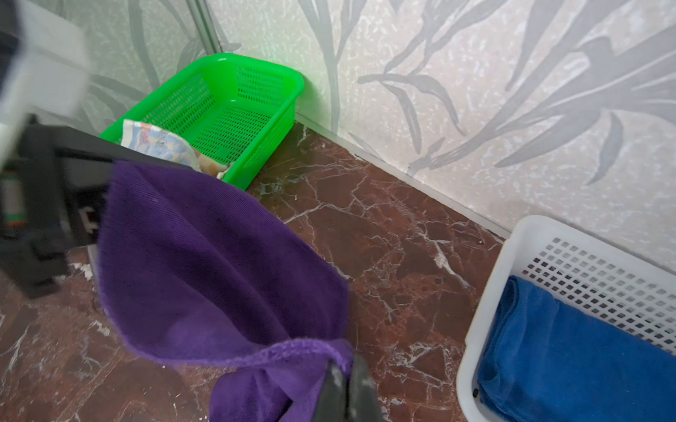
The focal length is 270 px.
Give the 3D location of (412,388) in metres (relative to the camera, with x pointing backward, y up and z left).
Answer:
(-0.345, -0.216, -0.097)

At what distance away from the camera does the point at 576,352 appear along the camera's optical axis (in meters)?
0.344

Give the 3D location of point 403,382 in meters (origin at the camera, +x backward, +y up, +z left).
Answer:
(-0.350, -0.211, -0.086)

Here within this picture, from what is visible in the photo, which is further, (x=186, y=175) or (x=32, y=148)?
(x=186, y=175)

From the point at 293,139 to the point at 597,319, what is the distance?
1.950 ft

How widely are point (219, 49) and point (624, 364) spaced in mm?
973

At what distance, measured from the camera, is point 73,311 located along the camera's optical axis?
0.411 m

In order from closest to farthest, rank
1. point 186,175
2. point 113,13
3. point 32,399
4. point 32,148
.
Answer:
point 32,148, point 186,175, point 32,399, point 113,13

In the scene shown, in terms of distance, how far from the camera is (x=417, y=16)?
372 millimetres

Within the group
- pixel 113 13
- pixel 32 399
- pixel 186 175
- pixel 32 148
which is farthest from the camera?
pixel 113 13

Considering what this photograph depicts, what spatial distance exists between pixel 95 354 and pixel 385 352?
40.3cm

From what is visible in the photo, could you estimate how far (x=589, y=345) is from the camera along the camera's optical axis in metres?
0.347

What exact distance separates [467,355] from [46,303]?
1.965 feet

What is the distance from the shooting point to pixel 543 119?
13.79 inches

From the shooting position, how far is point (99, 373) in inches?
14.38

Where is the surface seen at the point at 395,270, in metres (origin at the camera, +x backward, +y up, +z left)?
(-0.433, -0.090, -0.092)

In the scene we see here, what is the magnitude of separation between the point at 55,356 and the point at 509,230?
0.735 m

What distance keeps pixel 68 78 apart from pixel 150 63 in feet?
2.229

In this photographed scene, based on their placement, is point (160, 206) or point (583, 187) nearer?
point (160, 206)

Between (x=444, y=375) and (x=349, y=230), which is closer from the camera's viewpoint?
(x=444, y=375)

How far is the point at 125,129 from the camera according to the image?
1.306 feet

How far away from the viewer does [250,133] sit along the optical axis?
0.609 m

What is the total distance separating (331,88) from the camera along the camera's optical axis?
56.3 centimetres
